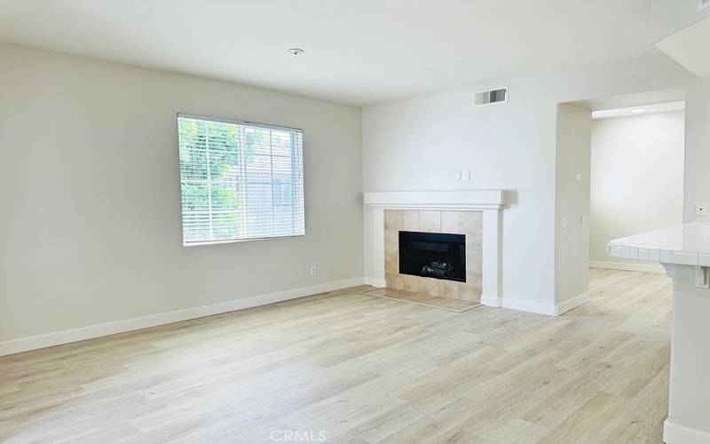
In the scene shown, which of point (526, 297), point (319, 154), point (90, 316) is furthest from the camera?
point (319, 154)

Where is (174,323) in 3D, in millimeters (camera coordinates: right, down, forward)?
(-1895, 1066, 4781)

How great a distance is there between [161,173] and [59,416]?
258 centimetres

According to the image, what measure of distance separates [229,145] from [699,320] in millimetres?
4525

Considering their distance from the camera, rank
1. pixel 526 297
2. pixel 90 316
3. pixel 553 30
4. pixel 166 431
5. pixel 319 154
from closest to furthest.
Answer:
pixel 166 431 → pixel 553 30 → pixel 90 316 → pixel 526 297 → pixel 319 154

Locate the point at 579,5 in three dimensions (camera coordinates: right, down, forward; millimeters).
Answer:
(1548, -1493, 3148)

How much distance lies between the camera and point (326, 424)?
2596mm

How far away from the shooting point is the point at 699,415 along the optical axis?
2266 mm

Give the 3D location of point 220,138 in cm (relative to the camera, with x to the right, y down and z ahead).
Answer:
(-152, -95, 514)

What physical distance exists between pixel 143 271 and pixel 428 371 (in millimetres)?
3011

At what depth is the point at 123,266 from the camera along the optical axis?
4.47m

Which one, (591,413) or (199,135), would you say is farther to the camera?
(199,135)

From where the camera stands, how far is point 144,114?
4582 mm

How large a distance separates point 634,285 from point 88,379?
22.2ft

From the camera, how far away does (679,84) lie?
13.6 feet

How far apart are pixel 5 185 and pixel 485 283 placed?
193 inches

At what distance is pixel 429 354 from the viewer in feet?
12.2

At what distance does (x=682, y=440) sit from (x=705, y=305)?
691mm

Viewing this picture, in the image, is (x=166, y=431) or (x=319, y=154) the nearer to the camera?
(x=166, y=431)

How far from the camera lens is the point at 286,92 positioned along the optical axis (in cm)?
576

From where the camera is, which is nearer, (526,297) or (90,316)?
(90,316)

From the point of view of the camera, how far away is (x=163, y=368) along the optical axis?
3.51 meters

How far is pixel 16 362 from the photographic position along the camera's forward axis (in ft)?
12.1
